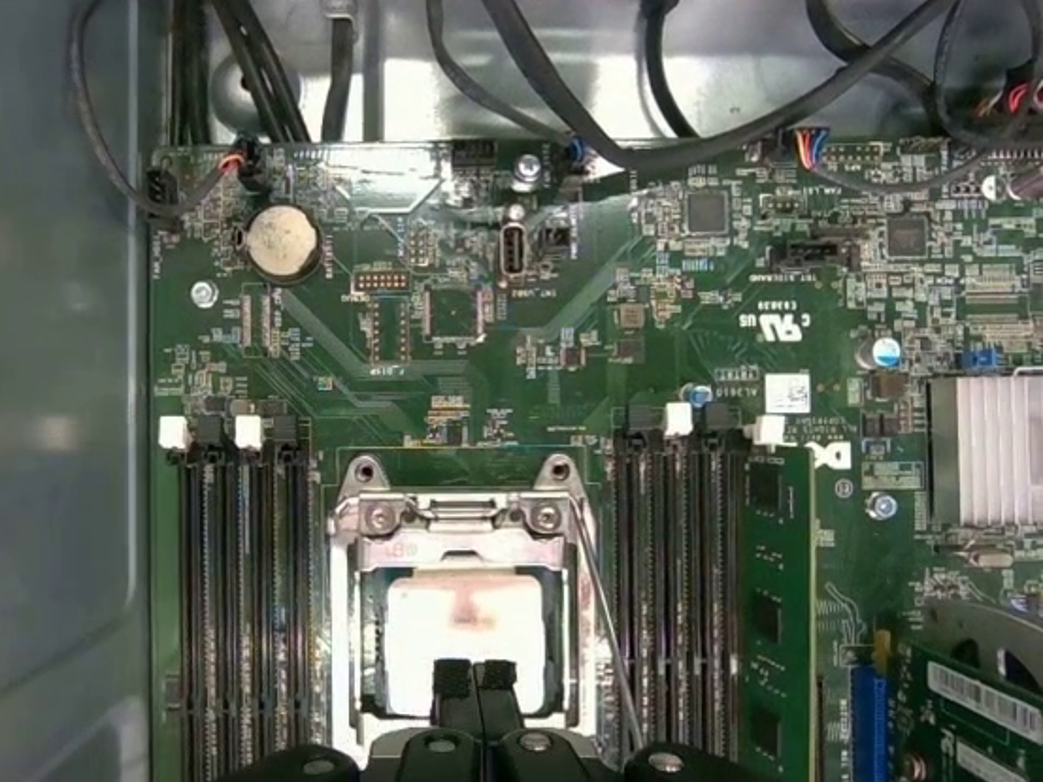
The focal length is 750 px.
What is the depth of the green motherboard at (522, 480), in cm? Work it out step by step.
True span ≈ 22.5 cm
Opposite edges: (151, 480), (934, 480)
Span in pixels = 934 - 151 = 783 px
Distance from the camera = focal length · true span / span in pixels = 750 · 22.5 / 783 = 21.6 cm
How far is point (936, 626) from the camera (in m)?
0.186
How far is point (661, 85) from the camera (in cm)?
22.3
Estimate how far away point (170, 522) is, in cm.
21.5
